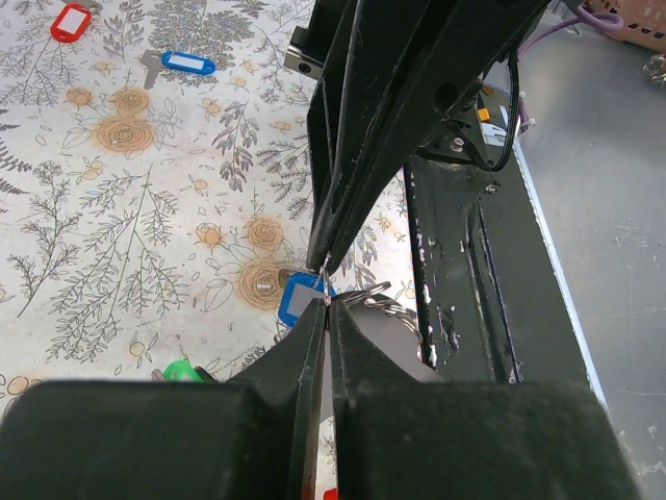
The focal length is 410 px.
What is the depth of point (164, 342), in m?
0.239
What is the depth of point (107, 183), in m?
0.289
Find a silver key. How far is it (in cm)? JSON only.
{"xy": [151, 57], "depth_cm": 37.3}
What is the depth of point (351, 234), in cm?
15.4
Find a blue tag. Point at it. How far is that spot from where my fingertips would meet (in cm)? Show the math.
Where the fingertips would meet: at (325, 306), depth ≈ 14.9 cm
Blue tag: at (181, 61), depth ≈ 37.4 cm
Ahead = object depth − fingertip depth = 37.4 − 14.9 = 22.5 cm
Right of the fingertips ≈ -14.0 cm
Down from the fingertips ≈ -19.9 cm
Straight-line distance = √(ahead² + right² + down²) = √(22.5² + (-14.0)² + (-19.9)²) = 33.1 cm
